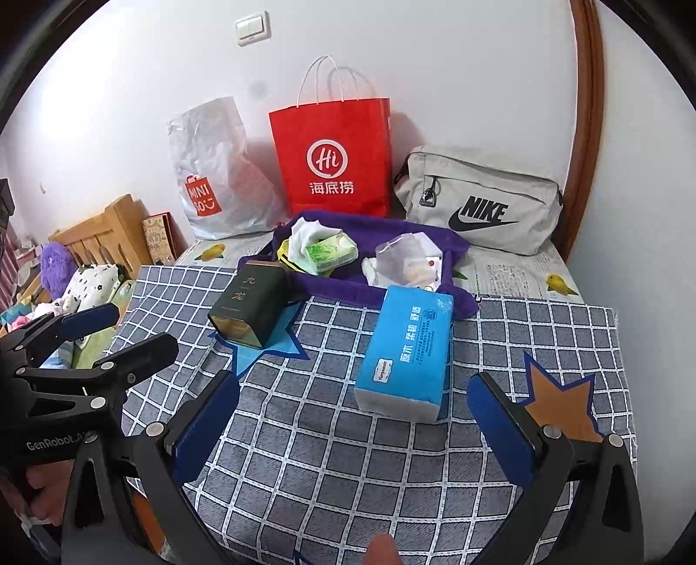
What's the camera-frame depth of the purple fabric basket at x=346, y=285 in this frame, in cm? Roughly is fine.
39 centimetres
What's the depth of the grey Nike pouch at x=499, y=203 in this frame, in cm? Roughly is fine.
44 centimetres
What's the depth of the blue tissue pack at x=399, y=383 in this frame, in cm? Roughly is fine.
25 centimetres
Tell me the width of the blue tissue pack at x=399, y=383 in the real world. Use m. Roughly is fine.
0.09 metres
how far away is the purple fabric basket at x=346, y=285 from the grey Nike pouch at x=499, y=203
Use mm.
338 millimetres
